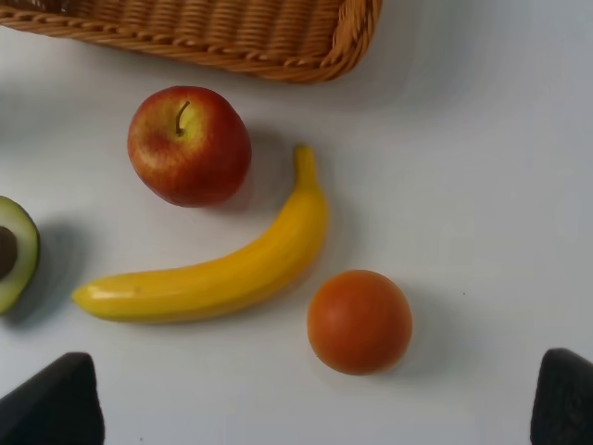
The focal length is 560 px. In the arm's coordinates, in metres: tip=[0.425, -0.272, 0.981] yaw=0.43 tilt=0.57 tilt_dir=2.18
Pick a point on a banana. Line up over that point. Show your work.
Banana: pixel (220, 286)
Going straight down, the gripper lands at: (344, 338)
Gap right in the picture ≈ -0.079 m
Gap up in the picture ≈ 0.033 m
Picture right, in the arm's axes = (cos(yaw), sin(yaw)) = (cos(0.43), sin(0.43)) = (0.909, 0.417)
Picture up, in the arm's axes = (-sin(yaw), cos(yaw)) = (-0.417, 0.909)
Move = gap right × picture right + gap up × picture up = -0.079 × (0.909, 0.417) + 0.033 × (-0.417, 0.909) = (-0.086, -0.003) m
New position = tip + move = (0.425, -0.272) + (-0.086, -0.003) = (0.339, -0.275) m
Distance to move = √((-0.086)² + (-0.003)²) = 0.086 m
Lined up already (within 0.02 m)? 0.086 ≥ 0.02, so no
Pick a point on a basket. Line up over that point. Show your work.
Basket: pixel (284, 41)
Going straight down, the gripper lands at: (344, 338)
Gap right in the picture ≈ -0.041 m
Gap up in the picture ≈ 0.217 m
Picture right, in the arm's axes = (cos(yaw), sin(yaw)) = (cos(0.43), sin(0.43)) = (0.909, 0.417)
Picture up, in the arm's axes = (-sin(yaw), cos(yaw)) = (-0.417, 0.909)
Move = gap right × picture right + gap up × picture up = -0.041 × (0.909, 0.417) + 0.217 × (-0.417, 0.909) = (-0.128, 0.180) m
New position = tip + move = (0.425, -0.272) + (-0.128, 0.180) = (0.297, -0.092) m
Distance to move = √((-0.128)² + 0.180²) = 0.221 m
Lined up already (within 0.02 m)? 0.221 ≥ 0.02, so no
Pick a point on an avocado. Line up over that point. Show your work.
Avocado: pixel (19, 234)
Going straight down, the gripper lands at: (344, 338)
Gap right in the picture ≈ -0.218 m
Gap up in the picture ≈ 0.071 m
Picture right, in the arm's axes = (cos(yaw), sin(yaw)) = (cos(0.43), sin(0.43)) = (0.909, 0.417)
Picture up, in the arm's axes = (-sin(yaw), cos(yaw)) = (-0.417, 0.909)
Move = gap right × picture right + gap up × picture up = -0.218 × (0.909, 0.417) + 0.071 × (-0.417, 0.909) = (-0.228, -0.026) m
New position = tip + move = (0.425, -0.272) + (-0.228, -0.026) = (0.197, -0.298) m
Distance to move = √((-0.228)² + (-0.026)²) = 0.229 m
Lined up already (within 0.02 m)? 0.229 ≥ 0.02, so no
